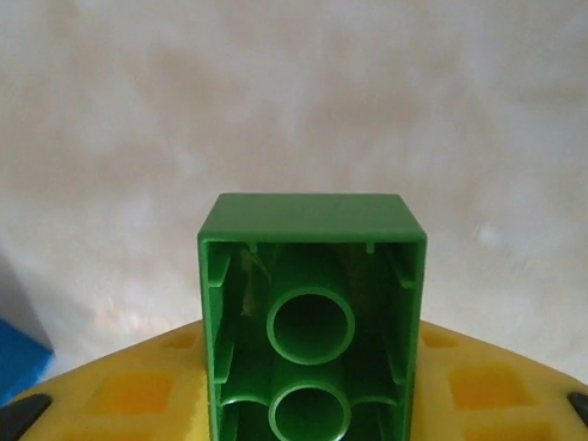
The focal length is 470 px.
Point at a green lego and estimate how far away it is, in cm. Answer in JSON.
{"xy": [312, 276], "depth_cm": 7.9}
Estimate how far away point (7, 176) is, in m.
0.146
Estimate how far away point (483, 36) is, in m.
0.140
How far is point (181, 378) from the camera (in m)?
0.070
